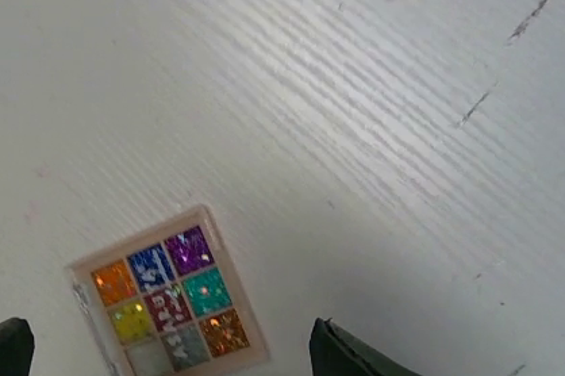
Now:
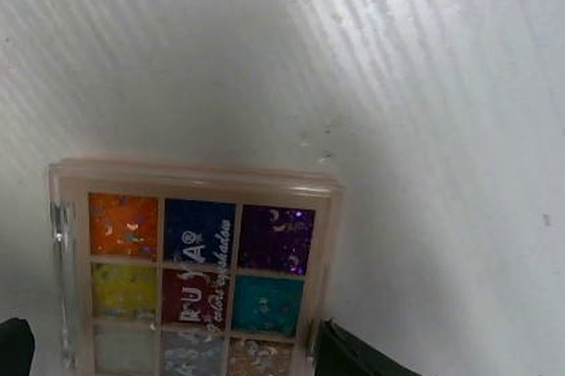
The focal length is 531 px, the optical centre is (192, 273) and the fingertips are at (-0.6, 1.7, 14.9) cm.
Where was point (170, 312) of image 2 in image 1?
[159, 323]
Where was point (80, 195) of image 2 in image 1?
[87, 276]
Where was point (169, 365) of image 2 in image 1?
[176, 359]
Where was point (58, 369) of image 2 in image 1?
out of view
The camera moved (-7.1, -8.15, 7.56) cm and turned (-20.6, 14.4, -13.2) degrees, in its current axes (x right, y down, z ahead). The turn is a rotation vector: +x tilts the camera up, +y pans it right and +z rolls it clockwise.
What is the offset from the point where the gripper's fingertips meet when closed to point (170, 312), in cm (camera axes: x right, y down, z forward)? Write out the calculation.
Same point in image 1: (159, 323)
Lens distortion: small
With the camera's turn undone = (159, 323) rotated by (20.6, -14.4, 13.2) degrees = (28, 100)
Disparity in y = 100 − 312 = -212 px
Pixels from centre = 100 − 273 = -173 px
Depth = (focal length × move down − pixels from centre × move ahead) / disparity = (531 × (-8.15) − (-173) × 7.56) / (-212) = (-4327.65 − (-1307.88)) / (-212) = -3019.77 / (-212) = 14.2 cm
Right of the camera = (x − centre x) × depth / focal length = (170 − 192) × 14.2 / 531 = -0.6 cm
Down from the camera = (y − centre y) × depth / focal length = (312 − 273) × 14.2 / 531 = 1.0 cm
From the fingertips = (right, down, depth) − fingertips = (-0.6, 1.0, 14.2) − (-0.6, 1.7, 14.9) = (0.0, -0.7, -0.7) cm
If I closed now, would that point be between the fingertips? yes
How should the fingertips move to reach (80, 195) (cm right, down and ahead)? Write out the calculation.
Same point in image 1: (87, 276)
Lens distortion: small
With the camera's turn undone = (87, 276) rotated by (20.6, -14.4, 13.2) degrees = (-50, 22)
Disparity in y = 22 − 195 = -173 px
Pixels from centre = 22 − 273 = -251 px
Depth = (focal length × move down − pixels from centre × move ahead) / disparity = (531 × (-8.15) − (-251) × 7.56) / (-173) = (-4327.65 − (-1897.56)) / (-173) = -2430.09 / (-173) = 14.0 cm
Right of the camera = (x − centre x) × depth / focal length = (80 − 192) × 14.0 / 531 = -3.0 cm
Down from the camera = (y − centre y) × depth / focal length = (195 − 273) × 14.0 / 531 = -2.1 cm
From the fingertips = (right, down, depth) − fingertips = (-3.0, -2.1, 14.0) − (-0.6, 1.7, 14.9) = (-2.4, -3.8, -0.9) cm
If I closed now, would that point be between the fingertips? no
